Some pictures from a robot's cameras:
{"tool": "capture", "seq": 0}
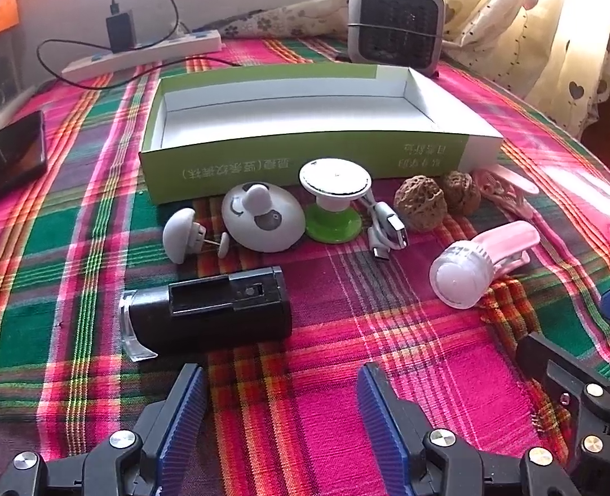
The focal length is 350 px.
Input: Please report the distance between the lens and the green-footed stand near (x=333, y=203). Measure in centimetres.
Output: approximately 16.1cm
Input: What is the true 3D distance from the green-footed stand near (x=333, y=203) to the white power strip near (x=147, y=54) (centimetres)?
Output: approximately 45.7cm
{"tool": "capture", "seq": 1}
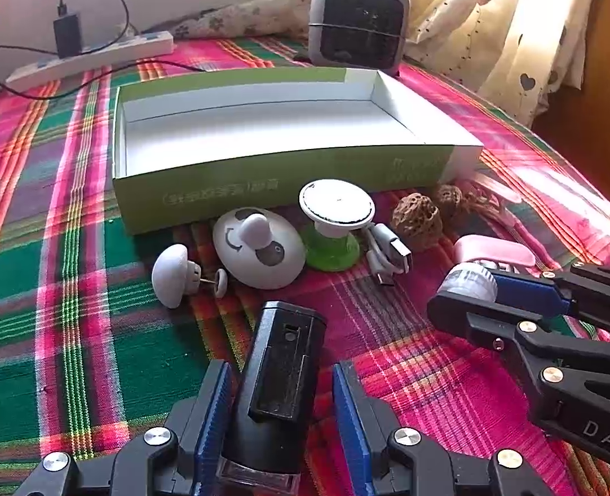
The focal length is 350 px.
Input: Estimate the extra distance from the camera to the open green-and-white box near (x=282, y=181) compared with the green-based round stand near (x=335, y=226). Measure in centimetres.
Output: approximately 3.5cm
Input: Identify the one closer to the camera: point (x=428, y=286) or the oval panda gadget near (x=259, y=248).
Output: the oval panda gadget near (x=259, y=248)
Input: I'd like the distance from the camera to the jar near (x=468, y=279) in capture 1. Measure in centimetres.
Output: approximately 14.3cm
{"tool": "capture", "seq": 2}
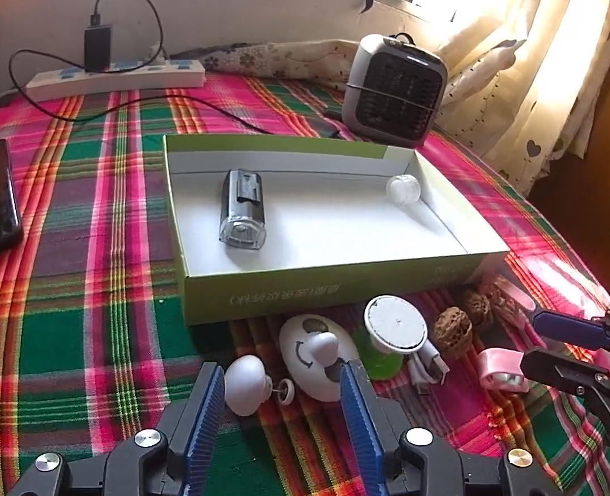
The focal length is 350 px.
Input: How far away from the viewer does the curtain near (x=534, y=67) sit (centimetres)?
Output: approximately 63.0cm
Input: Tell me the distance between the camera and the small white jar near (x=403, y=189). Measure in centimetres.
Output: approximately 29.4cm
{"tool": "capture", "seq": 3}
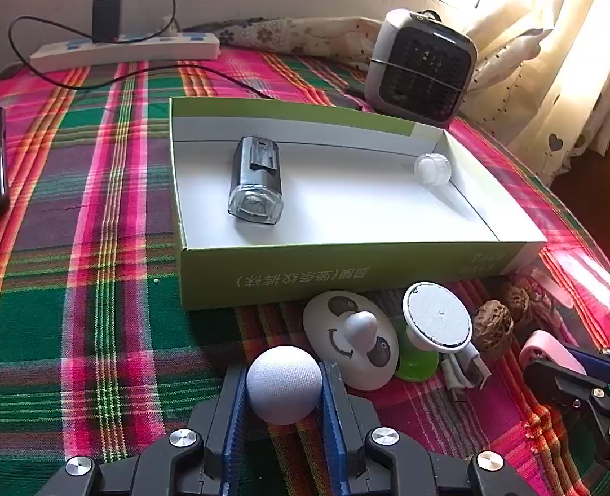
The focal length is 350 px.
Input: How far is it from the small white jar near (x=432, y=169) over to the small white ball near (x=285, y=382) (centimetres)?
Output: approximately 21.8cm
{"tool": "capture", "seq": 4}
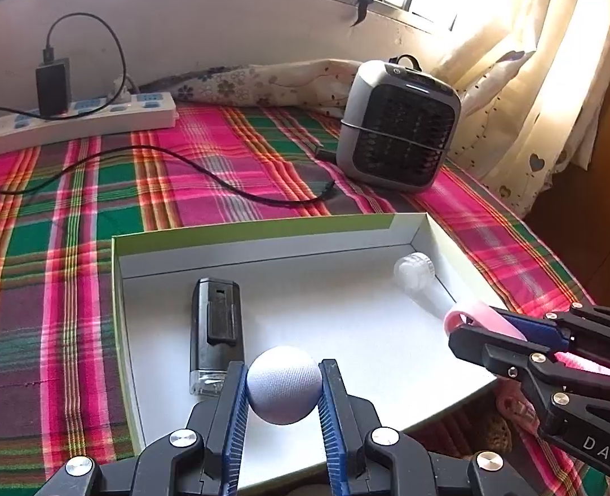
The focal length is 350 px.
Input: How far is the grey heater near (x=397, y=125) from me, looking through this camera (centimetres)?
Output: approximately 32.7cm
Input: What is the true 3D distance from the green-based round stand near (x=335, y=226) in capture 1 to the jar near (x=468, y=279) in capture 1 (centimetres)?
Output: approximately 6.4cm
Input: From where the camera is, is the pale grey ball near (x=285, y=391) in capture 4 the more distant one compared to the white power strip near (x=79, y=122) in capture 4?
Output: no
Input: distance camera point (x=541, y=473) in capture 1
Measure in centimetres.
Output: approximately 10.2cm
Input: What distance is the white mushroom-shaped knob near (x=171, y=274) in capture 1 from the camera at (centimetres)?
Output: approximately 12.6cm
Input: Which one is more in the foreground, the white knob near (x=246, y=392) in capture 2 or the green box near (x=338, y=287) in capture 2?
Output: the white knob
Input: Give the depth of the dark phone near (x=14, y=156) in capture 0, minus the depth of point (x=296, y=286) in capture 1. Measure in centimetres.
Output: 7.2cm
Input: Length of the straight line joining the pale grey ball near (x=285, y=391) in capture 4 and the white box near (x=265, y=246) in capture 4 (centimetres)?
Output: approximately 14.1cm
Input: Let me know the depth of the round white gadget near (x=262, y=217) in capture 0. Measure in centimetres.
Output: approximately 15.9cm
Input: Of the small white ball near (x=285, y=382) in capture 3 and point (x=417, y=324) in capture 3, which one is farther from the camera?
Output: point (x=417, y=324) in capture 3
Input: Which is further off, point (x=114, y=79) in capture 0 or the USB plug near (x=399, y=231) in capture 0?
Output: point (x=114, y=79) in capture 0
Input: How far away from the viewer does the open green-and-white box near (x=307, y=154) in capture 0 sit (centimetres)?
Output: approximately 19.1cm
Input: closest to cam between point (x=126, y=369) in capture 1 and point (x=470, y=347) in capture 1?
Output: point (x=126, y=369) in capture 1
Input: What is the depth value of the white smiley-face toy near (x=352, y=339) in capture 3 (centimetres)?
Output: approximately 12.4cm
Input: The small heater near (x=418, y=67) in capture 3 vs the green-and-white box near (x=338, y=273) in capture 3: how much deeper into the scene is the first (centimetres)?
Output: approximately 19.2cm
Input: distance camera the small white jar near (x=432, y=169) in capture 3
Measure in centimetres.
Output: approximately 26.0cm
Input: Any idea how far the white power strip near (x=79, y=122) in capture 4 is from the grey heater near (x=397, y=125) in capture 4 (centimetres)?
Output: approximately 34.8cm
